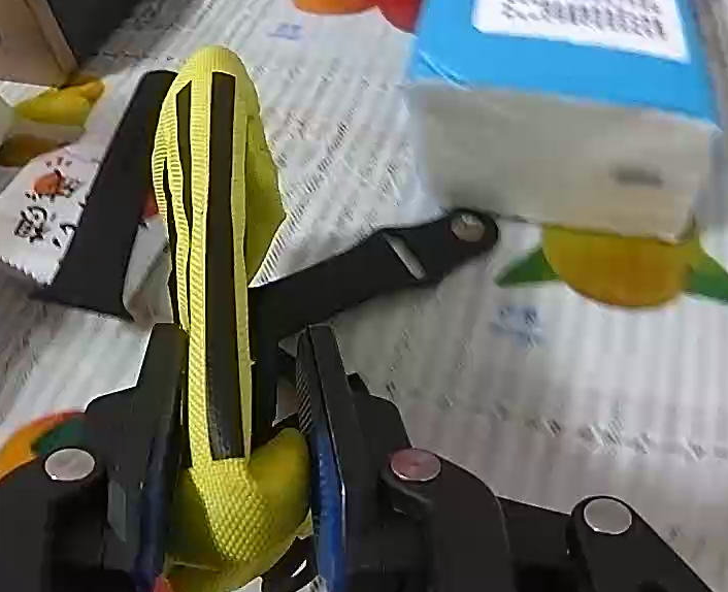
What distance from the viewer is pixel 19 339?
0.193m

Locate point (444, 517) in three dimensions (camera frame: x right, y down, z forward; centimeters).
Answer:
(1.1, 2.8, 7.6)

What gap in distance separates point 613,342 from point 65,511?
15.0 cm

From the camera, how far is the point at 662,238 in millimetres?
190

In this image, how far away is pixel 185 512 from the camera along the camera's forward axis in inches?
3.38

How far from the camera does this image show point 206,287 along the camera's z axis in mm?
98

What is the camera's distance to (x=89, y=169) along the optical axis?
20.7cm

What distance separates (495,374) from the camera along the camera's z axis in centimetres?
17.3

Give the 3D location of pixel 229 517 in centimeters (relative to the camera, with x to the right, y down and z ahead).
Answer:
(-1.8, 3.2, 8.5)

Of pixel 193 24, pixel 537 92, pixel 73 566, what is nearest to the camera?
pixel 73 566

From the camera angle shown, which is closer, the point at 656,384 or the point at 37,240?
the point at 656,384

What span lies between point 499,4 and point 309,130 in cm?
9.1

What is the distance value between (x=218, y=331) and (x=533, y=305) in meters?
0.114

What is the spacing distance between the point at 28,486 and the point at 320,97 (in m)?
0.201

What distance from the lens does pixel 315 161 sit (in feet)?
0.730

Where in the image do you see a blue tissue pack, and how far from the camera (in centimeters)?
(570, 28), 16.2 centimeters

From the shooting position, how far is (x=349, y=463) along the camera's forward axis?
85mm

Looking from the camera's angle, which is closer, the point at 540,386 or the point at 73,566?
the point at 73,566
